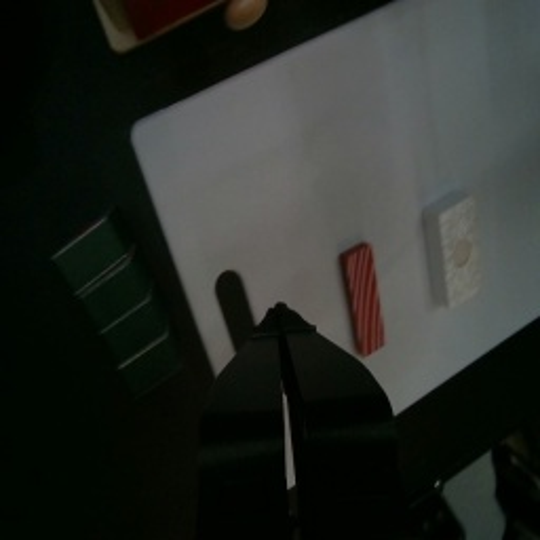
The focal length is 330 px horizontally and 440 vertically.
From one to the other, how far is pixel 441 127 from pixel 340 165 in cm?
8.8

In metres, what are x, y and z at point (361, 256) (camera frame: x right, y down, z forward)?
(0.074, -0.010, 0.269)

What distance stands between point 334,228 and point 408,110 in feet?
0.290

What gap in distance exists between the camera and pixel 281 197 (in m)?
0.252

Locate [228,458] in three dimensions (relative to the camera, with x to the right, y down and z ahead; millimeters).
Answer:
(-9, 30, 71)

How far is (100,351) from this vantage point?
0.255 m

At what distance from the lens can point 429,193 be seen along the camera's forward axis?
274 mm

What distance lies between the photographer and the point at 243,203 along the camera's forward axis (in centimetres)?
24.7

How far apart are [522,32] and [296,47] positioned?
7.28 inches

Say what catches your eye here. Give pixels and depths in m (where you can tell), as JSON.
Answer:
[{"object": "white block", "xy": [456, 252]}, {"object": "salmon", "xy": [365, 298], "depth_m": 0.279}, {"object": "white board", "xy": [254, 169], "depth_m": 0.244}]

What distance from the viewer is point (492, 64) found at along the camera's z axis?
260 millimetres

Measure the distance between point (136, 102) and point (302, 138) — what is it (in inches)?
4.60

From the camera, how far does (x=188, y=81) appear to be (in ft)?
0.729

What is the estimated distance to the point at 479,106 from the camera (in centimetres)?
26.6

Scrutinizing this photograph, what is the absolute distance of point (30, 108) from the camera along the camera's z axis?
0.208m
